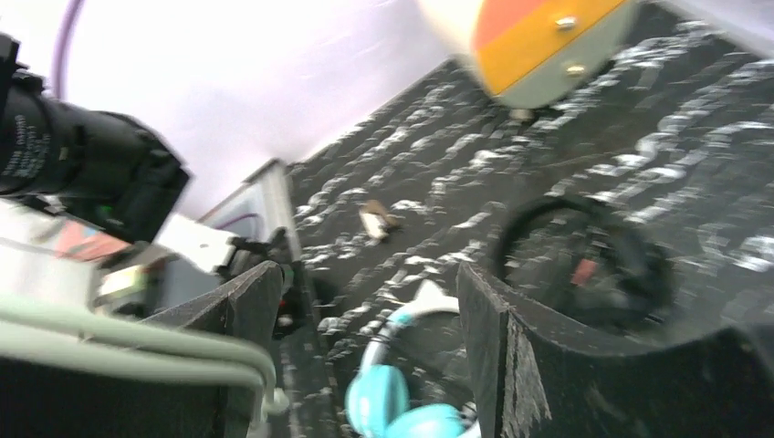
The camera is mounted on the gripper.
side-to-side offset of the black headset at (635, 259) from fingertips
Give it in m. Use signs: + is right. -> 0.258
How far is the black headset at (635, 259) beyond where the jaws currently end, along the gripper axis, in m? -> 0.139
